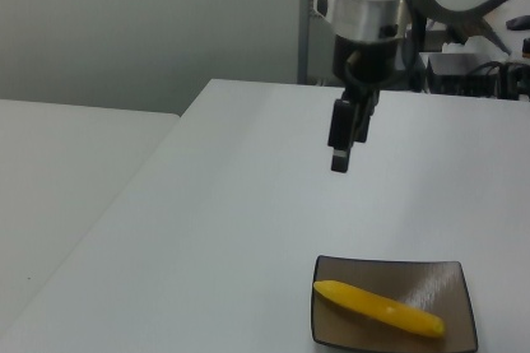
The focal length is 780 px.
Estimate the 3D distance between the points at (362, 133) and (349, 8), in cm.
21.3
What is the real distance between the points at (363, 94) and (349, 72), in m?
0.040
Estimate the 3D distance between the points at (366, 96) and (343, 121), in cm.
5.7
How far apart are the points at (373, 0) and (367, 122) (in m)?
0.204
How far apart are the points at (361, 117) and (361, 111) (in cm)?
0.8
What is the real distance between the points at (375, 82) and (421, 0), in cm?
15.5
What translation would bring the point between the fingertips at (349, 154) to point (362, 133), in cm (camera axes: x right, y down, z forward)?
2.3, -3.4, 2.1
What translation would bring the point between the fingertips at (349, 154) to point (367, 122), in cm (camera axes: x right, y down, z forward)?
2.7, -4.5, 0.9
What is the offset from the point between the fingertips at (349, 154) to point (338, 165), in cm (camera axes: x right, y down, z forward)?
-2.5, 2.1, -4.5
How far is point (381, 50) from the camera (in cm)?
92.6
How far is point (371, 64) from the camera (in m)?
0.934
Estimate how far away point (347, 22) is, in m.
0.911
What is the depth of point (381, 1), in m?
0.885
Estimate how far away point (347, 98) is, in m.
0.960
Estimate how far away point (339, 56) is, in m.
0.952
